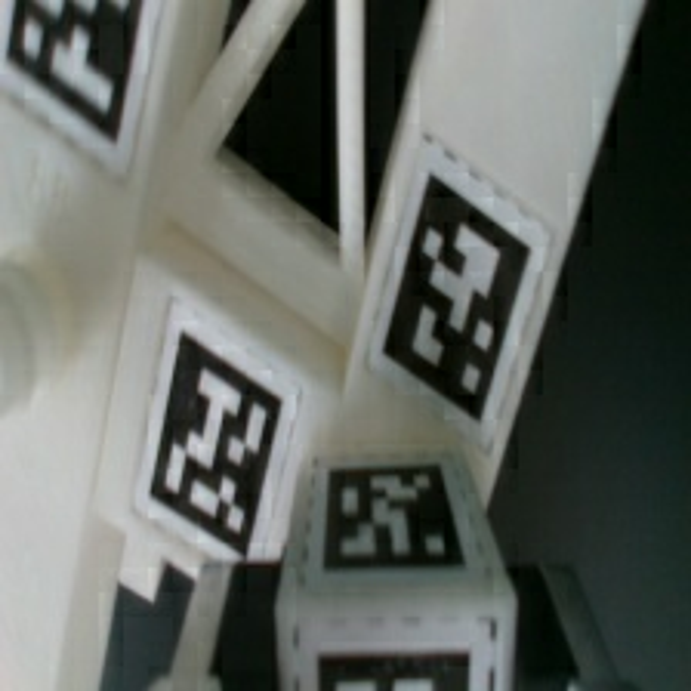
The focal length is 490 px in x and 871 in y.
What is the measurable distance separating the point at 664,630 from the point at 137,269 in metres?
0.200

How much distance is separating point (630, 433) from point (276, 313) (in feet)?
0.464

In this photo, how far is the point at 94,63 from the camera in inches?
3.23

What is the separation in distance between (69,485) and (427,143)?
7.6 centimetres

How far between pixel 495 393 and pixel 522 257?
0.015 metres

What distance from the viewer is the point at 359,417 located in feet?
0.298

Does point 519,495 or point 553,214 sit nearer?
point 553,214

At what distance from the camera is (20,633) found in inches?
3.86

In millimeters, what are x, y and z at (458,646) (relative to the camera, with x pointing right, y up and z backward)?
(13, -21, -61)

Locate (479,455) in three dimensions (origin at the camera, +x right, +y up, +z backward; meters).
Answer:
(0.024, -0.012, -0.091)

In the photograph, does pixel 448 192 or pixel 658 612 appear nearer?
pixel 448 192

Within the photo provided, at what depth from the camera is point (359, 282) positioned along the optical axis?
93mm

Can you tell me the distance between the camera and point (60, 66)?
0.082 meters

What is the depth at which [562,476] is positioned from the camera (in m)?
0.178

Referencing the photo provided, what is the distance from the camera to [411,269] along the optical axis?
3.41 inches

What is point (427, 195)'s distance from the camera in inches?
3.32

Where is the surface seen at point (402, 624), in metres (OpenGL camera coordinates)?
(0.006, -0.020, -0.060)

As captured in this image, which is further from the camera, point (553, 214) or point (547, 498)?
point (547, 498)

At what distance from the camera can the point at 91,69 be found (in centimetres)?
8.2

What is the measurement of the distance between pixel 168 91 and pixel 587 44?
7.1 cm
